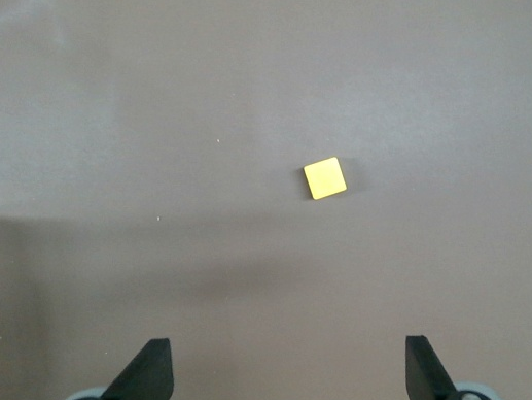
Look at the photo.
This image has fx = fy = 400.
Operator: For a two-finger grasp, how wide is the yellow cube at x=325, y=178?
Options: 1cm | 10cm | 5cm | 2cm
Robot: 5cm
